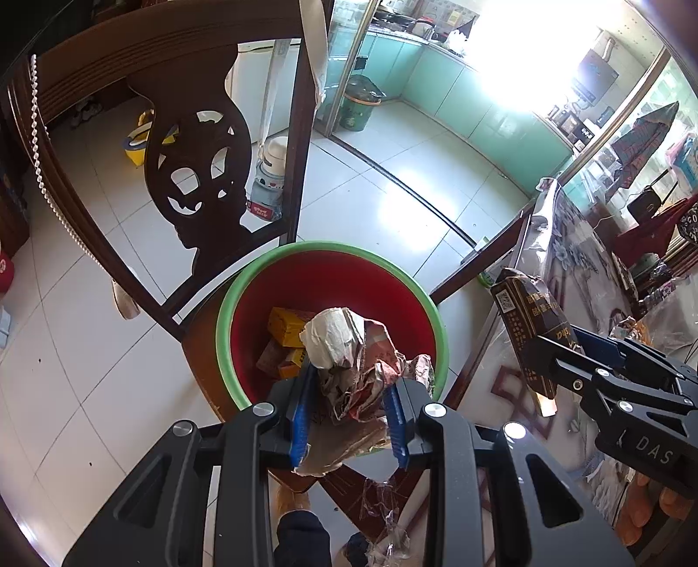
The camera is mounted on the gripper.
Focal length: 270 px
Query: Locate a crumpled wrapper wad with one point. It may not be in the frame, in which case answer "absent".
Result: 358,366
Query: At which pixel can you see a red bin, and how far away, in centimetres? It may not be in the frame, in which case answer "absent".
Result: 305,279, 35.2 centimeters
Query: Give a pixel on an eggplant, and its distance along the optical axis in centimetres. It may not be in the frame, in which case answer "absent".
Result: absent
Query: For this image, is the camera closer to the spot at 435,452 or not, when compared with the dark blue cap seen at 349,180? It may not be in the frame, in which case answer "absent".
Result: absent
